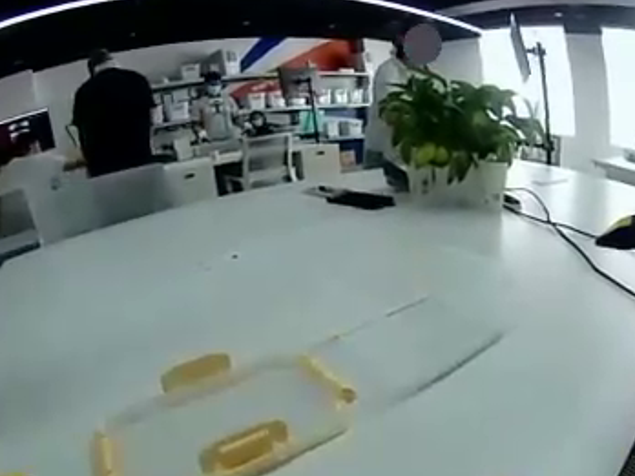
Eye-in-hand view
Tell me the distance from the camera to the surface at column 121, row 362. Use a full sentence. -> The surface at column 121, row 362 is at a depth of 34.1 cm.
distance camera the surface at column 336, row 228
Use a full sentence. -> In this image, the depth of the surface at column 336, row 228 is roughly 73.1 cm.
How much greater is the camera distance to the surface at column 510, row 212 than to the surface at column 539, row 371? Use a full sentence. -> The distance from the camera to the surface at column 510, row 212 exceeds that to the surface at column 539, row 371 by 52.0 cm.
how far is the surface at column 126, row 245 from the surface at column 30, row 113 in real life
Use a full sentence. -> The real-world distance between the surface at column 30, row 113 and the surface at column 126, row 245 is approximately 284.3 cm.
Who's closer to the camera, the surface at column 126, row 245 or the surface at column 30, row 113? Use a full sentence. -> Between the surface at column 30, row 113 and the surface at column 126, row 245, the nearer to the camera turns out to be the surface at column 126, row 245.
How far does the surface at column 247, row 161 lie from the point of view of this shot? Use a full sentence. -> In this image, the depth of the surface at column 247, row 161 is roughly 327.5 cm.
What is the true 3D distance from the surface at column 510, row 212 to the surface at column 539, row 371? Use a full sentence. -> From the surface at column 510, row 212 to the surface at column 539, row 371 it is 60.0 cm.
